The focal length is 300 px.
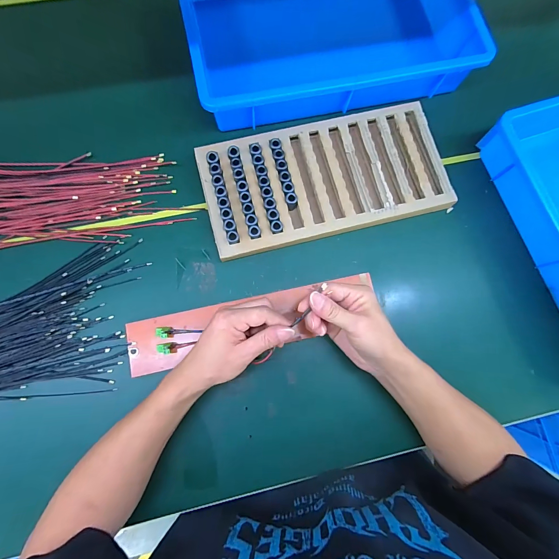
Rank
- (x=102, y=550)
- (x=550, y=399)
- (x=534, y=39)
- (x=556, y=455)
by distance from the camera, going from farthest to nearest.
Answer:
(x=556, y=455), (x=534, y=39), (x=550, y=399), (x=102, y=550)

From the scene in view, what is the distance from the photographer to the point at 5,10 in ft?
1.62

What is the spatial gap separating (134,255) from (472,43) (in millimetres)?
583

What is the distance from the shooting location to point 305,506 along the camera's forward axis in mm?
343

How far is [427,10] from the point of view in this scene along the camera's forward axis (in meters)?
0.50

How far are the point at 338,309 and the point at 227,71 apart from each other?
1.428ft

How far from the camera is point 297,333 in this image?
0.41 metres

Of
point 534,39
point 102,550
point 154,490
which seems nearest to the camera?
point 102,550

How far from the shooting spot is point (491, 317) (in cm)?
43.8

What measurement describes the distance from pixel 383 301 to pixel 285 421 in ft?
0.70

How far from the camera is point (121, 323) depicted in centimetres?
41.7

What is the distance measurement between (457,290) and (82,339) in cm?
53.0

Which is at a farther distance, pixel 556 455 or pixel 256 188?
pixel 556 455

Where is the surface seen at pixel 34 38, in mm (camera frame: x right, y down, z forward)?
(-426, -421, 518)

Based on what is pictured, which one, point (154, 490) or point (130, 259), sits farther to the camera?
point (130, 259)

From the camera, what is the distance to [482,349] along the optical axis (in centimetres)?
43.5

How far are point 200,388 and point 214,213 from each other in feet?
0.76

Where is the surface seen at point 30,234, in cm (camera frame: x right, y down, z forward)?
(-35.5, -6.6, 43.3)

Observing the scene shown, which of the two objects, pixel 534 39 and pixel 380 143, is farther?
pixel 534 39

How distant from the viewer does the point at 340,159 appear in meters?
0.46

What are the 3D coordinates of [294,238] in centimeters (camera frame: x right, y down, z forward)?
(2.2, -5.9, 42.4)

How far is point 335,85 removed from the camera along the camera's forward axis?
1.603ft

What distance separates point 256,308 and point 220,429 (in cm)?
17.5
